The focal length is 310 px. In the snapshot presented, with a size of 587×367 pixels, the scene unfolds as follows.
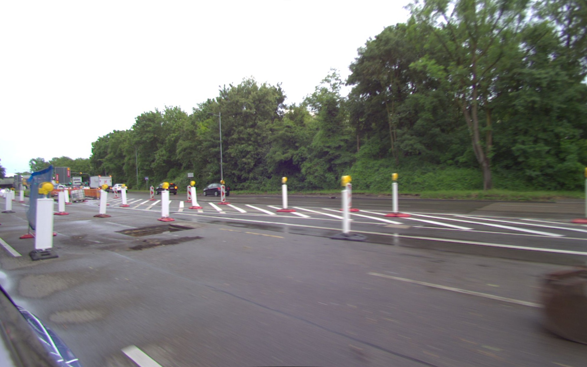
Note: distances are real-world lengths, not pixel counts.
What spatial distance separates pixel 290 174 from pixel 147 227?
964 inches

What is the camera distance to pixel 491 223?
29.4ft

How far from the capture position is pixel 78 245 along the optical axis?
25.9 ft

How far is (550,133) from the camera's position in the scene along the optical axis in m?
18.5

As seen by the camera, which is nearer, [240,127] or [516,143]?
[516,143]

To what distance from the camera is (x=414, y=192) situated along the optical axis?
22911mm

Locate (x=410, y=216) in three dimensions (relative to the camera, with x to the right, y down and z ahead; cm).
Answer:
(440, 121, 1103)

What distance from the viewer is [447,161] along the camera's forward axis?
23491 millimetres

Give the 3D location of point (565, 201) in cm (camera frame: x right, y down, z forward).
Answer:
(1486, 99, 1641)

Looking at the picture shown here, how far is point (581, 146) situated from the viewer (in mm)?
17590

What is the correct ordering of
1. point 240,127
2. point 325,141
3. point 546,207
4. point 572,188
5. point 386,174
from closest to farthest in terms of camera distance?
1. point 546,207
2. point 572,188
3. point 386,174
4. point 325,141
5. point 240,127

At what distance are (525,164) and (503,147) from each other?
7.23 feet

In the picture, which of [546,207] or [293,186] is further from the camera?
[293,186]

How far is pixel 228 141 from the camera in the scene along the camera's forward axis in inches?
1516

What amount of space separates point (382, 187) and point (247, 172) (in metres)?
17.6

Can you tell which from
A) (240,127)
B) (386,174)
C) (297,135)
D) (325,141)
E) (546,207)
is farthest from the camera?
(240,127)

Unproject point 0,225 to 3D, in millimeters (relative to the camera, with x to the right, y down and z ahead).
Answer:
(-12108, 1772, 12813)

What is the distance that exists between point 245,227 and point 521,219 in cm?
890

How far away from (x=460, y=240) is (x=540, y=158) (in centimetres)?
1618

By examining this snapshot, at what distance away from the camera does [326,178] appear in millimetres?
29901

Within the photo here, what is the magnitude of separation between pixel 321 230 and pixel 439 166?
17656 millimetres

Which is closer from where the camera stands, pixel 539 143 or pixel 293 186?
pixel 539 143

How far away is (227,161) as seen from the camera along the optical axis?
38448 mm
